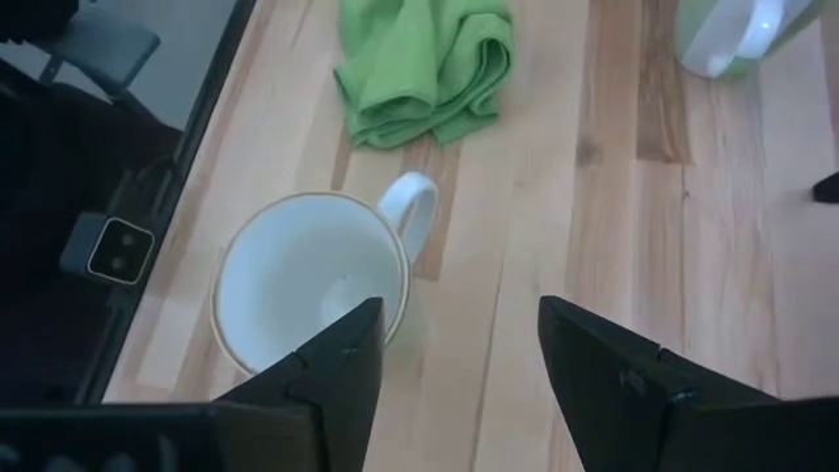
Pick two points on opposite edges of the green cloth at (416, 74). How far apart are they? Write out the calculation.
Real span ≈ 14.0 cm
Edge pixels: (334, 74), (507, 74)
Span in the image = 507 − 334 = 173 px
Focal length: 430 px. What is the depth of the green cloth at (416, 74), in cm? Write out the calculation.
Distance = focal length × real span ÷ span in the image = 430 × 14.0 ÷ 173 = 34.8 cm
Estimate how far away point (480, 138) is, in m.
0.343
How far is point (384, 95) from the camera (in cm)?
31.7
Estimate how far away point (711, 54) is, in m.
0.292
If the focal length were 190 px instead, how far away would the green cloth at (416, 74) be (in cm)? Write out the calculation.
Distance = focal length × real span ÷ span in the image = 190 × 14.0 ÷ 173 = 15.4 cm
